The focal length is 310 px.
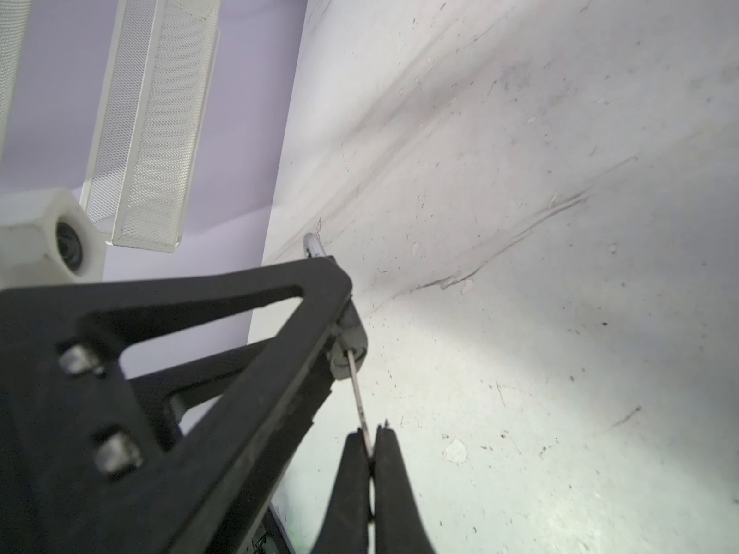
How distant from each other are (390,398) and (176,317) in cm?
18.8

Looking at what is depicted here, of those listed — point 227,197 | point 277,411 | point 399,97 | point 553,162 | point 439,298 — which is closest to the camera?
point 277,411

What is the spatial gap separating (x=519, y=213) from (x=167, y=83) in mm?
375

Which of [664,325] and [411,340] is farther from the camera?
[411,340]

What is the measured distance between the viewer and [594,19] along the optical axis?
0.16m

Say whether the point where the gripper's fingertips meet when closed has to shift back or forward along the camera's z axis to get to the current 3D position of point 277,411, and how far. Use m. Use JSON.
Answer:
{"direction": "back", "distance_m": 0.025}

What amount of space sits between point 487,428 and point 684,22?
19.9cm

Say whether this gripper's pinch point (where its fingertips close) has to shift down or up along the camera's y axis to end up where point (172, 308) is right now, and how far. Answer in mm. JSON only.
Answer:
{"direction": "up", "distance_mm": 40}

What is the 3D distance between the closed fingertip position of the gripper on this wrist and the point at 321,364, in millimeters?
28

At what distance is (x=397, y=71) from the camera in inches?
11.31

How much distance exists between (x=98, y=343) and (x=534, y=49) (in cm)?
24.2

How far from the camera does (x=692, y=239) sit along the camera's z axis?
12.2 cm

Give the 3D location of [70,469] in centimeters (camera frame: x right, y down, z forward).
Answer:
(-4.6, 2.8, 4.9)

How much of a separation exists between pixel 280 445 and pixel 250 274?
0.168 ft

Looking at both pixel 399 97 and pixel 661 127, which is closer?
pixel 661 127

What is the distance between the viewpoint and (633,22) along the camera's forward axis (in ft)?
0.48

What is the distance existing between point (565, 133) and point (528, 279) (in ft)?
0.24

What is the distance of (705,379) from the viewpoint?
11.5cm

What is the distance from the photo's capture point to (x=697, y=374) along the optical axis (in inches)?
4.59

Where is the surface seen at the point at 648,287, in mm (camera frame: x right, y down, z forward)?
(116, 4, 130)

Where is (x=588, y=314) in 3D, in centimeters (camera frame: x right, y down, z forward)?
(10.2, 1.6, 14.6)

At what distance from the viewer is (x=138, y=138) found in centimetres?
31.3

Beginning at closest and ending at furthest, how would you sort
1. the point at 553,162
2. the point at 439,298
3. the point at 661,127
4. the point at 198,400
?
the point at 198,400
the point at 661,127
the point at 553,162
the point at 439,298

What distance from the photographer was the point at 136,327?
3.03 inches

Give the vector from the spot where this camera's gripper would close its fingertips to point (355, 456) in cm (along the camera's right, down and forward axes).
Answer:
(-0.2, -0.5, -1.5)

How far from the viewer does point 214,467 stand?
55 mm

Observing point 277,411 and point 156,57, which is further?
point 156,57
